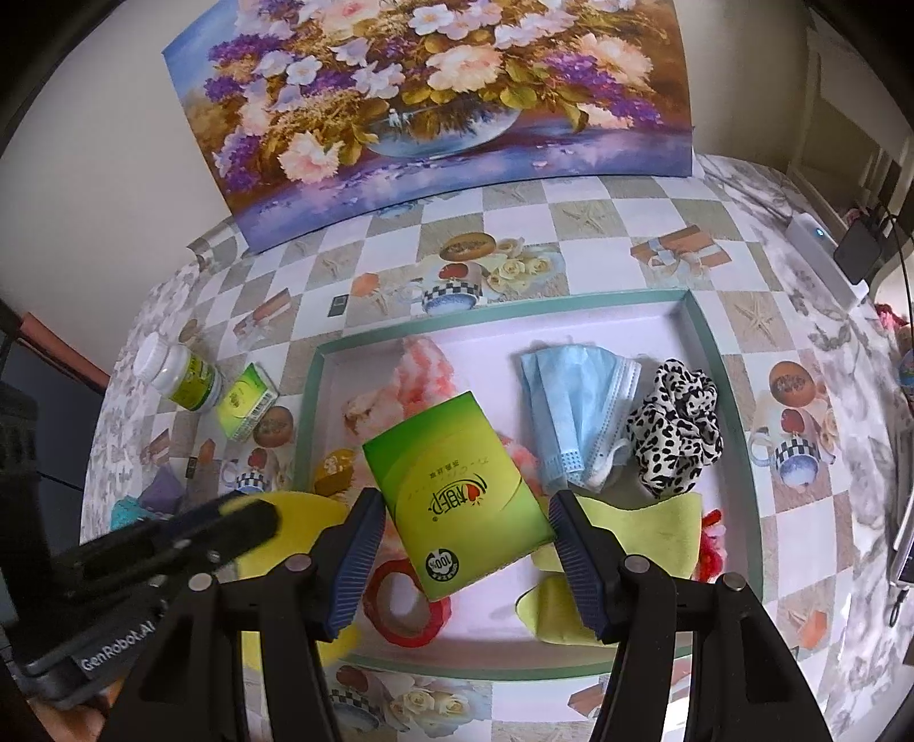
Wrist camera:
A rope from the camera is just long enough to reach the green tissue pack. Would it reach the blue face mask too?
no
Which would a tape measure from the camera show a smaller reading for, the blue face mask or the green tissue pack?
the green tissue pack
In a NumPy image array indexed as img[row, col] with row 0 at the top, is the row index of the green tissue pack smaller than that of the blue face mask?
no
